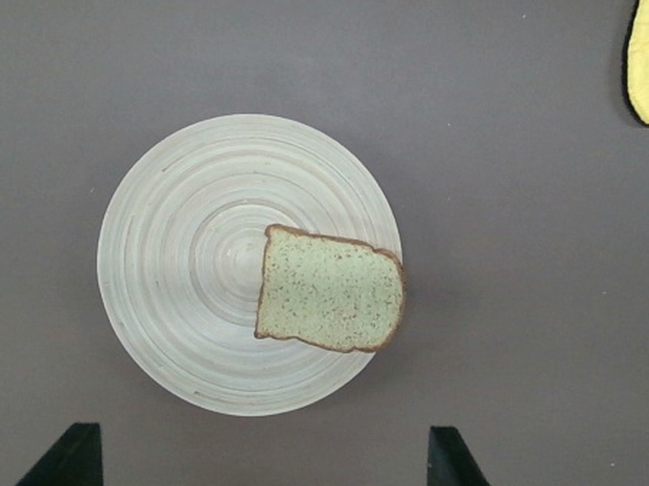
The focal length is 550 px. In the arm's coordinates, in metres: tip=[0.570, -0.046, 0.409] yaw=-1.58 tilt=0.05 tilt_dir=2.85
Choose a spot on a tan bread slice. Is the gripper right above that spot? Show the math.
Tan bread slice: at (331, 292)
Spot straight below the gripper: (297, 240)
Offset right in the picture ≈ 0.031 m
Offset up in the picture ≈ -0.051 m
Picture right, in the arm's axes = (cos(yaw), sin(yaw)) = (cos(-1.58), sin(-1.58)) = (-0.009, -1.000)
Picture up, in the arm's axes = (-sin(yaw), cos(yaw)) = (1.000, -0.009)
Move = offset right × picture right + offset up × picture up = 0.031 × (-0.009, -1.000) + (-0.051) × (1.000, -0.009) = (-0.051, -0.031) m
New position = tip + move = (0.570, -0.046) + (-0.051, -0.031) = (0.519, -0.077) m
Distance to move = √((-0.051)² + (-0.031)²) = 0.060 m
Lined up (within 0.02 m)? 0.060 ≥ 0.02, so no
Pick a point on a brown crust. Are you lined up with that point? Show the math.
Brown crust: at (293, 230)
Spot straight below the gripper: (297, 240)
Offset right in the picture ≈ -0.004 m
Offset up in the picture ≈ 0.009 m
Picture right, in the arm's axes = (cos(yaw), sin(yaw)) = (cos(-1.58), sin(-1.58)) = (-0.009, -1.000)
Picture up, in the arm's axes = (-sin(yaw), cos(yaw)) = (1.000, -0.009)
Move = offset right × picture right + offset up × picture up = -0.004 × (-0.009, -1.000) + 0.009 × (1.000, -0.009) = (0.009, 0.004) m
New position = tip + move = (0.570, -0.046) + (0.009, 0.004) = (0.579, -0.042) m
Distance to move = √(0.009² + 0.004²) = 0.010 m
Lined up (within 0.02 m)? 0.010 < 0.02, so yes
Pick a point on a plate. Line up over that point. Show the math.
Plate: at (181, 240)
Spot straight below the gripper: (297, 240)
Offset right in the picture ≈ -0.118 m
Offset up in the picture ≈ 0.000 m
Picture right, in the arm's axes = (cos(yaw), sin(yaw)) = (cos(-1.58), sin(-1.58)) = (-0.009, -1.000)
Picture up, in the arm's axes = (-sin(yaw), cos(yaw)) = (1.000, -0.009)
Move = offset right × picture right + offset up × picture up = -0.118 × (-0.009, -1.000) + 0.000 × (1.000, -0.009) = (0.001, 0.118) m
New position = tip + move = (0.570, -0.046) + (0.001, 0.118) = (0.571, 0.072) m
Distance to move = √(0.001² + 0.118²) = 0.118 m
Lined up before the move (within 0.02 m)? 0.118 ≥ 0.02, so no
